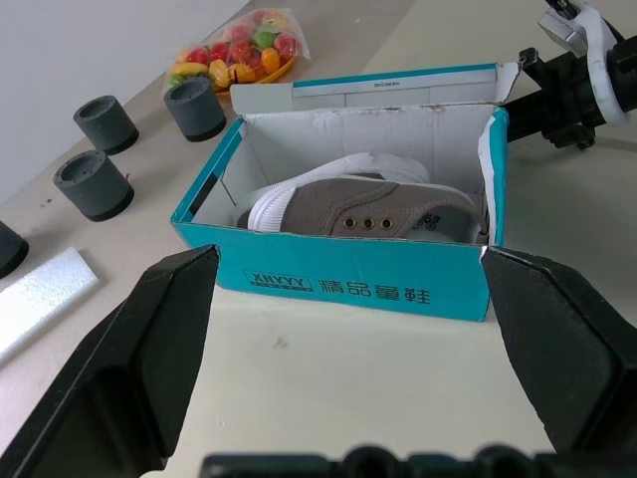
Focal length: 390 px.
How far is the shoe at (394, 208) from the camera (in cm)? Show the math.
Physical size ≈ 15.8 cm
Endpoints: (257, 201), (480, 213)
Size in the image = √((480 − 257)² + (213 − 201)²) = 223 px
Depth = focal length × physical size ÷ size in the image = 390 × 15.8 ÷ 223 = 27.6 cm
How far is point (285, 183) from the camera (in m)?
0.297
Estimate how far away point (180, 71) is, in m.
0.552
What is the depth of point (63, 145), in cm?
59.2
